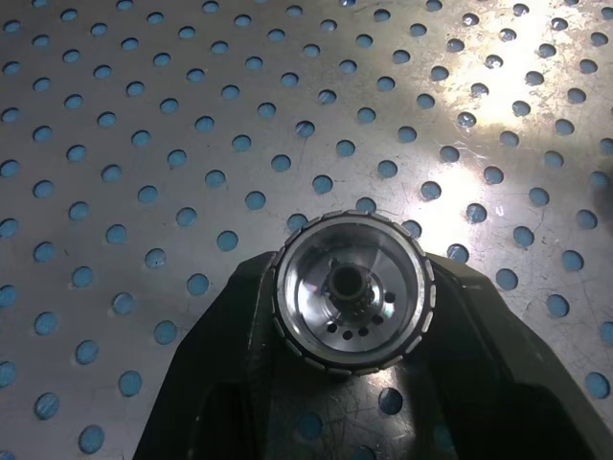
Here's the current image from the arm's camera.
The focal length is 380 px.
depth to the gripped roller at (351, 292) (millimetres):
89
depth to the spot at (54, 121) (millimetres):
136
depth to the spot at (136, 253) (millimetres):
117
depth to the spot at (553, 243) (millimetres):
115
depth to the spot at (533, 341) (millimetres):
67
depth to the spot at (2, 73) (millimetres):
144
